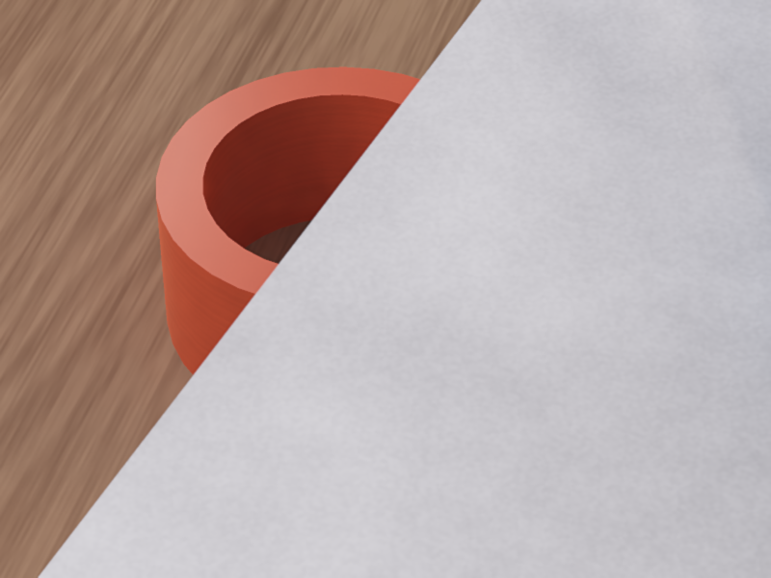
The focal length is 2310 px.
Estimate how far from the lens the spot at pixel (187, 359) is. Give it in mm. Roughly is fine. 654 mm
Is the spot at pixel (382, 95) or the spot at pixel (386, 570) the nearer one? The spot at pixel (386, 570)
Does the camera see the spot at pixel (307, 147) at a greater distance than the spot at pixel (402, 523)? (yes/no) Yes
I need to know: is the spot at pixel (560, 236) nearer the camera than the spot at pixel (150, 169) is? (yes/no) Yes
